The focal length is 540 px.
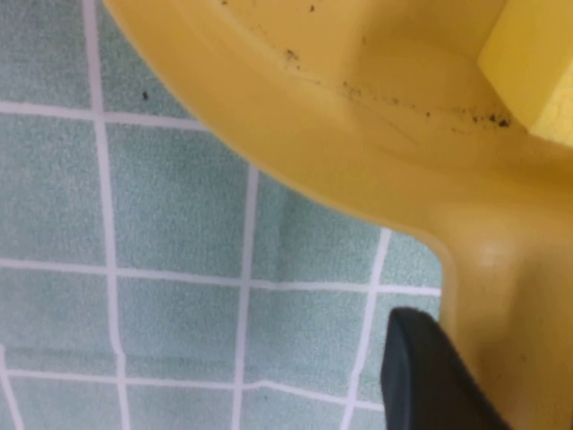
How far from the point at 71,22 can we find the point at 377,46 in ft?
0.235

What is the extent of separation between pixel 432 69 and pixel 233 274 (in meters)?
0.081

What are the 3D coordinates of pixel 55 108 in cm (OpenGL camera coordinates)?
(-5.8, 3.0, -13.9)

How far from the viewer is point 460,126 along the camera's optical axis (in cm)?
12.9

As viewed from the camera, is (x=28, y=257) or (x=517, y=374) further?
(x=28, y=257)

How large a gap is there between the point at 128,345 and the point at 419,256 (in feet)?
0.321

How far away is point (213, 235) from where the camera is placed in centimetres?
15.8

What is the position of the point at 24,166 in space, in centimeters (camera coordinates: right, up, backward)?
(-7.0, 1.6, -14.7)

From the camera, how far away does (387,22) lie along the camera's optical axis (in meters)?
0.122

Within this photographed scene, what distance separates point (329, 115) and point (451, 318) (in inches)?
2.12

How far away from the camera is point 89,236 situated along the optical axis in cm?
15.8

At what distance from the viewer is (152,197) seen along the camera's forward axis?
0.498 ft

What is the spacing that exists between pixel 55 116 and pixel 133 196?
2.9cm

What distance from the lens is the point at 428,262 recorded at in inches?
6.34

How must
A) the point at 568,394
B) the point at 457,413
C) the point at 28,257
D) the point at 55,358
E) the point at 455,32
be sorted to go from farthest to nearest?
the point at 55,358 → the point at 28,257 → the point at 455,32 → the point at 568,394 → the point at 457,413

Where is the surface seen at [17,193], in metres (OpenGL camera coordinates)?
(-0.074, 0.009, -0.152)

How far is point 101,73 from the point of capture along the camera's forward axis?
0.441ft

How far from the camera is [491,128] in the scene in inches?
5.04

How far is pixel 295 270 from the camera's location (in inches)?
6.44

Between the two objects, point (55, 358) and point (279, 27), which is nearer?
point (279, 27)

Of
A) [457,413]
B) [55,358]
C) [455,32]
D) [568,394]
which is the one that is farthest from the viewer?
[55,358]

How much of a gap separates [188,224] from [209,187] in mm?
14

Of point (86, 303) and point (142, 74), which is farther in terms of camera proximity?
point (86, 303)
